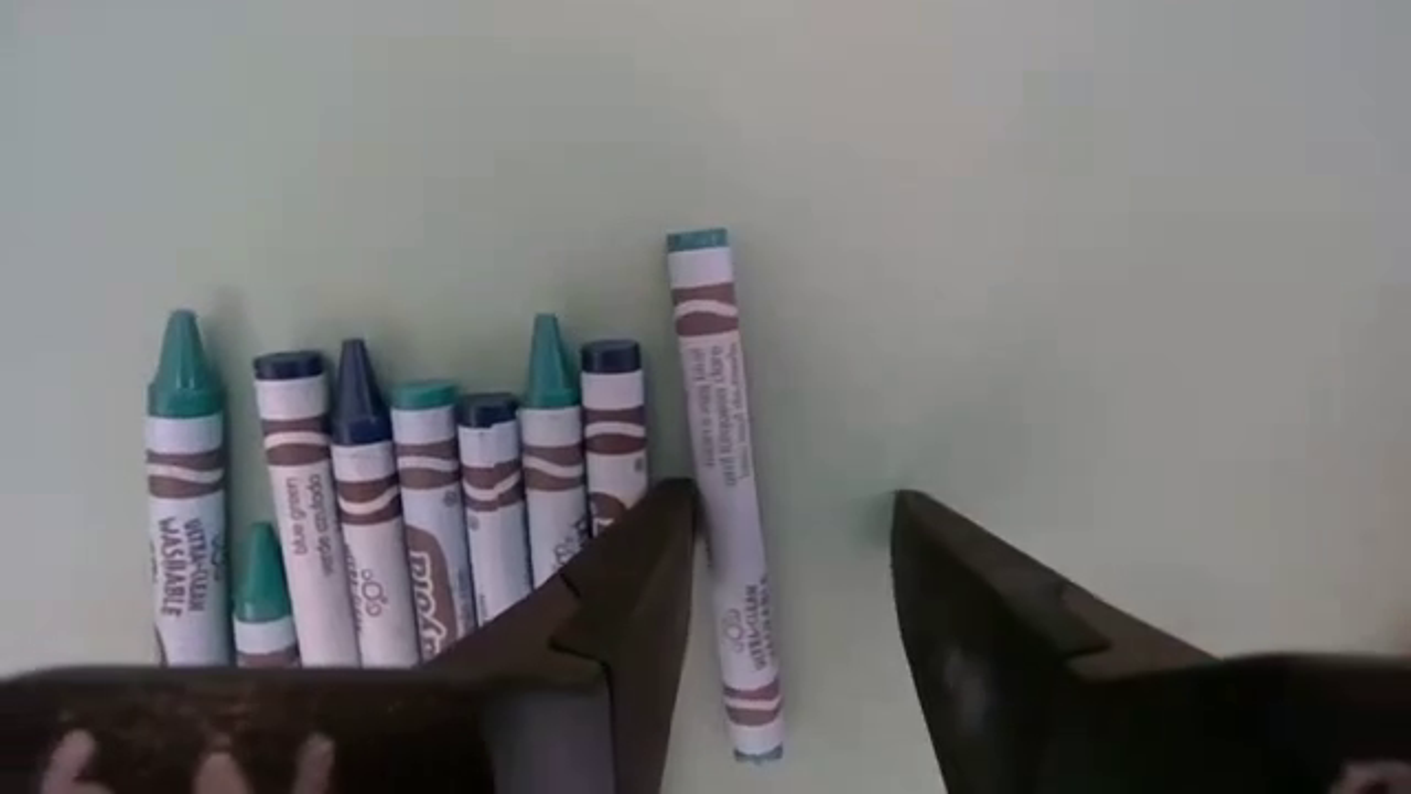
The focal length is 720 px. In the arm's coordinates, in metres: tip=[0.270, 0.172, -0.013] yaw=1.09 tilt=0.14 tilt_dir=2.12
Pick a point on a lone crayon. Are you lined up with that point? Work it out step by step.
Lone crayon: at (726, 490)
Spot straight below the gripper: (788, 522)
Error right in the image ≈ -0.011 m
Error up in the image ≈ 0.008 m
Image right, in the arm's axes = (cos(yaw), sin(yaw)) = (cos(1.09), sin(1.09)) = (0.462, 0.887)
Image up, in the arm's axes = (-sin(yaw), cos(yaw)) = (-0.887, 0.462)
Move = error right × image right + error up × image up = -0.011 × (0.462, 0.887) + 0.008 × (-0.887, 0.462) = (-0.012, -0.006) m
Target = tip + move = (0.270, 0.172) + (-0.012, -0.006) = (0.258, 0.166) m
Length of the move = √((-0.012)² + (-0.006)²) = 0.013 m
Lined up (within 0.02 m)? 0.013 < 0.02, so yes
